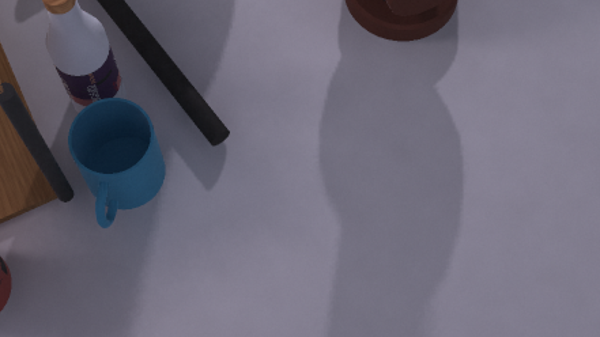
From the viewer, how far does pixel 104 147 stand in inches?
45.71

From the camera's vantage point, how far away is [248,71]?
3.933 feet

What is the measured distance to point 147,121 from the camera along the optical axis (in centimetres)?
107.7

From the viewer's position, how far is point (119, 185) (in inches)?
42.18

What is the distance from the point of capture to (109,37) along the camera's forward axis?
1214mm
